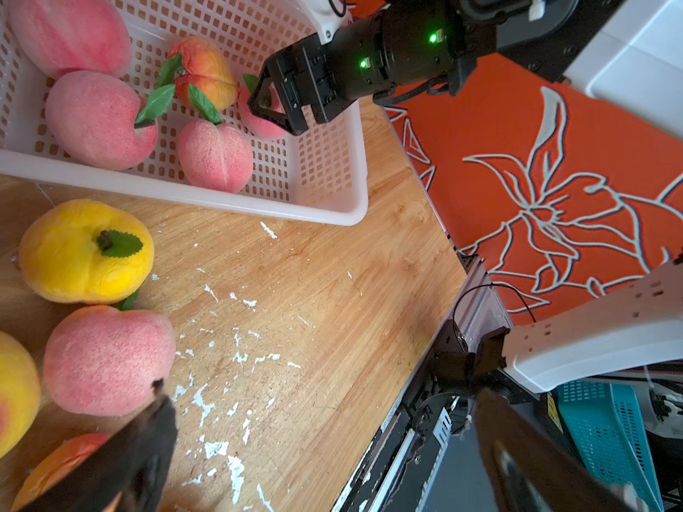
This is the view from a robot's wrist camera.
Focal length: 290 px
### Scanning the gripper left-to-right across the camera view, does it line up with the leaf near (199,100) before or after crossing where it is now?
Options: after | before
before

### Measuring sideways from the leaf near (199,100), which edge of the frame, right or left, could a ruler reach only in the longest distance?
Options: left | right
right

